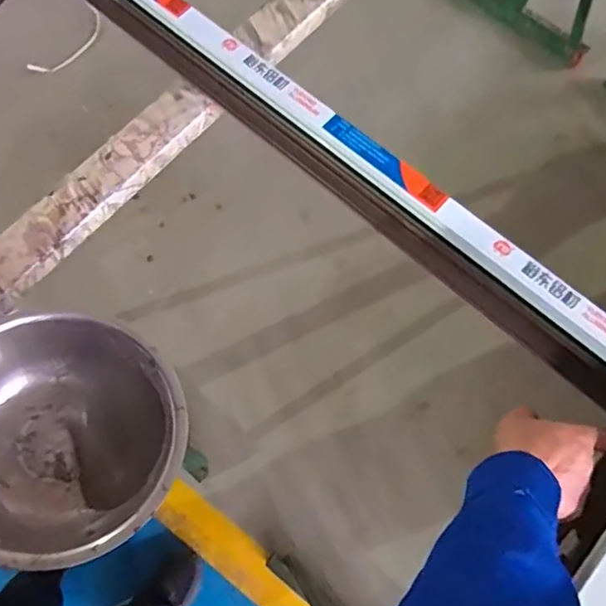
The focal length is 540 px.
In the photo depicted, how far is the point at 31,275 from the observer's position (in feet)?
1.991

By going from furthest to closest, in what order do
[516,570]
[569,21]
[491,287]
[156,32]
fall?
[569,21], [156,32], [491,287], [516,570]

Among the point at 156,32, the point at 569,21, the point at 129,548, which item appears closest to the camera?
the point at 156,32

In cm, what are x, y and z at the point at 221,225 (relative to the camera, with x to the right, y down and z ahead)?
(-22.8, -21.4, 149.5)

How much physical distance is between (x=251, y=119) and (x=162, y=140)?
0.114 meters

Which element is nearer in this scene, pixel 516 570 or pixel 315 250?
pixel 516 570

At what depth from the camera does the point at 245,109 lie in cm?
64.8

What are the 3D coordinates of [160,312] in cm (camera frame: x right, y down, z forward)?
(-38.0, 2.7, 141.5)

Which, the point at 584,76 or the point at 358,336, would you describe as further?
the point at 584,76

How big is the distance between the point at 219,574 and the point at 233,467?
0.234 meters

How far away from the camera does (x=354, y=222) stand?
4.943ft

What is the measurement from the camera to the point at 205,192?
1.497m

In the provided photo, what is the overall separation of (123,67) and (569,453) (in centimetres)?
171.0

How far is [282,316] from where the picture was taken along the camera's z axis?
55.95 inches

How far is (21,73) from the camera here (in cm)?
159.3

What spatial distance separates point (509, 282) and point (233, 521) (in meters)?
0.943

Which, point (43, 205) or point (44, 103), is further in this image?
point (44, 103)

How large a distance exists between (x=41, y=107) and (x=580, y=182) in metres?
1.690

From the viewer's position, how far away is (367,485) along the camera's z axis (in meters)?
1.250

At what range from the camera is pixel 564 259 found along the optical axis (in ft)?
5.122

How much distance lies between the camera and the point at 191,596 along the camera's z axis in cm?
117.4

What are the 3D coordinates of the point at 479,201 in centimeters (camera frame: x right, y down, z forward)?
(51.4, -29.8, 161.5)

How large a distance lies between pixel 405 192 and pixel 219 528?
0.975 metres
